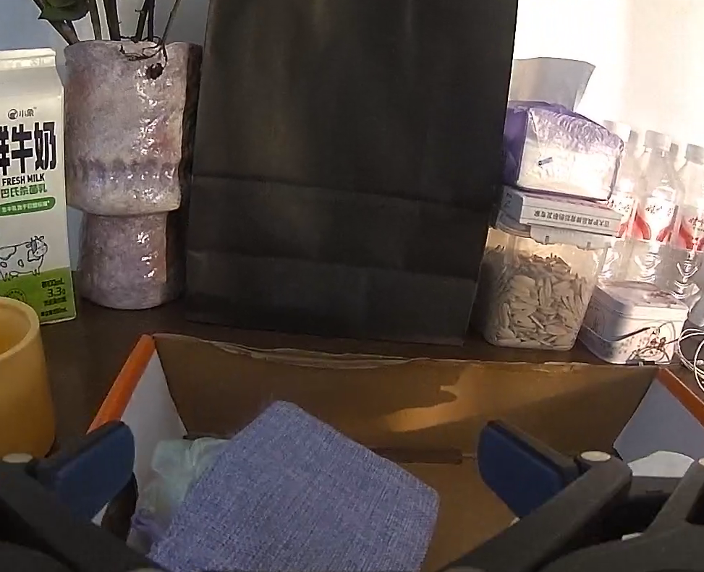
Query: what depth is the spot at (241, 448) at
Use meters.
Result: 0.215
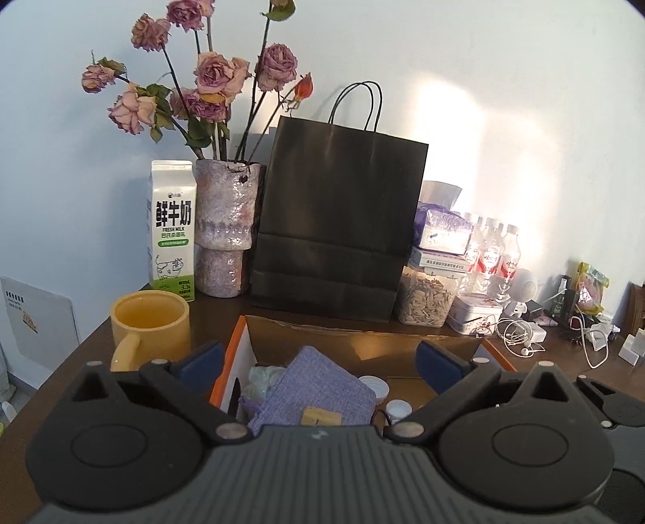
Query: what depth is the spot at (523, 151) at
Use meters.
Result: 0.552
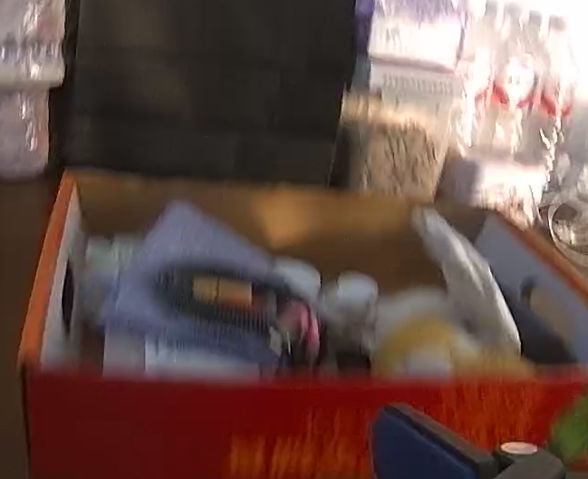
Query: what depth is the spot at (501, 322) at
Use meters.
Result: 0.344
